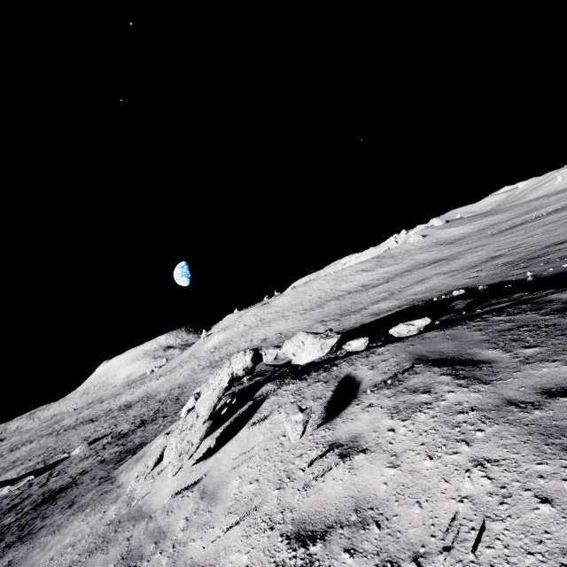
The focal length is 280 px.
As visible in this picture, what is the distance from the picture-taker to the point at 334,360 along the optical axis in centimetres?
721

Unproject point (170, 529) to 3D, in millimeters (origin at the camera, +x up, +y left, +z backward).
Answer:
(-3460, 1590, -3990)

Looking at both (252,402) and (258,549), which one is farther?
(252,402)

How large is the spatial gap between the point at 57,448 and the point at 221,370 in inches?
2095

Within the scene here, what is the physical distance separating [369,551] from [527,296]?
6707 mm

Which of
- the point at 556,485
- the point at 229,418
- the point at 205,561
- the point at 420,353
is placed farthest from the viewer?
the point at 229,418

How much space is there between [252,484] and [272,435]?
100cm

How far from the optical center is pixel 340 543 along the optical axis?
2.42m

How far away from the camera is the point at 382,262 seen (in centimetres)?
7494

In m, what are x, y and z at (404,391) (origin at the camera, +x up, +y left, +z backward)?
(-1.49, -1.67, -3.91)

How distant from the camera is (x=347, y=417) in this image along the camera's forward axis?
4086 millimetres

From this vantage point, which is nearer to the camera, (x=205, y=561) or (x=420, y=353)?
(x=205, y=561)

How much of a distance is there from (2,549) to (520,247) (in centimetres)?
4479

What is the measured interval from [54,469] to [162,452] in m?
31.9

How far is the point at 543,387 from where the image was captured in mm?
2889

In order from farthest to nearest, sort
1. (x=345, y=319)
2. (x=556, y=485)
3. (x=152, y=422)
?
(x=345, y=319) > (x=152, y=422) > (x=556, y=485)

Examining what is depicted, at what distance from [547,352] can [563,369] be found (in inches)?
18.7

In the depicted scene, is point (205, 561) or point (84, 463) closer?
point (205, 561)

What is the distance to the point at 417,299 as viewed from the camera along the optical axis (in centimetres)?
3042

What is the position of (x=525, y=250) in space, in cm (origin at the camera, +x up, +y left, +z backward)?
(360, -2627, -3073)

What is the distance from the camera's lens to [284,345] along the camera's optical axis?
6.82m

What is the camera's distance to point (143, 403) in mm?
48594

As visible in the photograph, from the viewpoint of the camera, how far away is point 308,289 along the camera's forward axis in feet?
262
